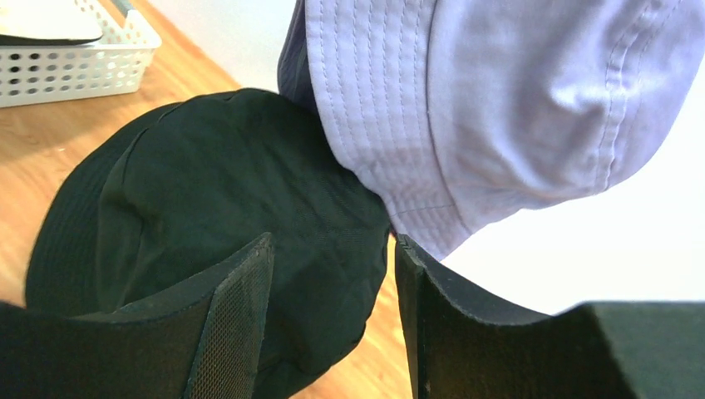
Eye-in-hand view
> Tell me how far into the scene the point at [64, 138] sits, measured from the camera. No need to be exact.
38 cm
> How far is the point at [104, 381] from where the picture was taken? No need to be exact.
5 cm
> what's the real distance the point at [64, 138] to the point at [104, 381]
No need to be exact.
44 cm
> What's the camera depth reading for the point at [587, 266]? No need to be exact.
55 cm
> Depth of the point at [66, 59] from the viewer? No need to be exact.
36 cm
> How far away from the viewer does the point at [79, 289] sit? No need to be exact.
21 cm
